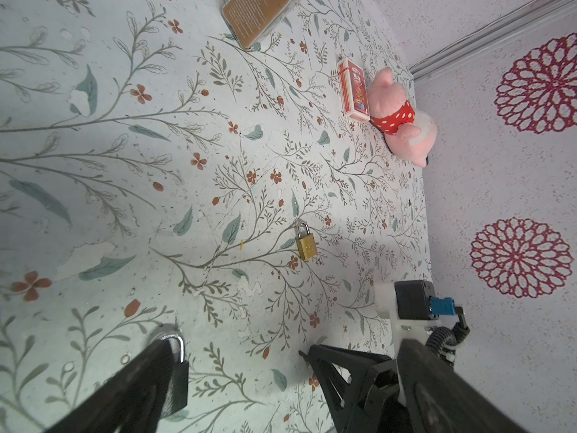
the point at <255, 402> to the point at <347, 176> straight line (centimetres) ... 30.6
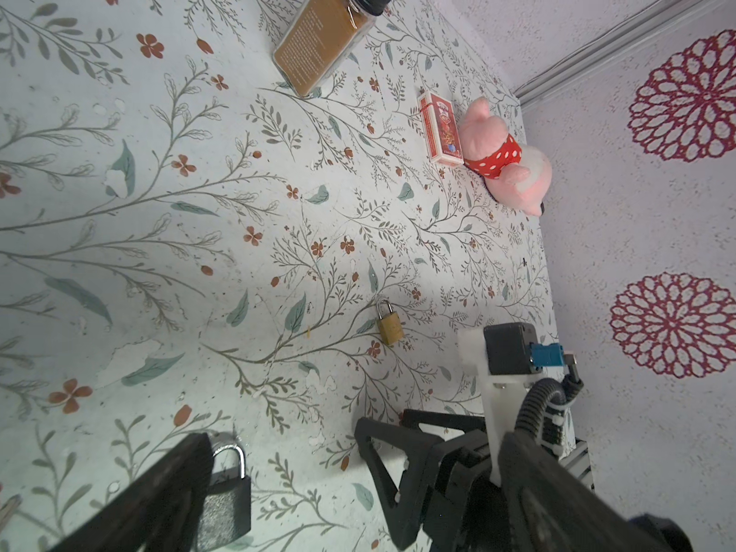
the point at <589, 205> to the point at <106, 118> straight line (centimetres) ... 79.5
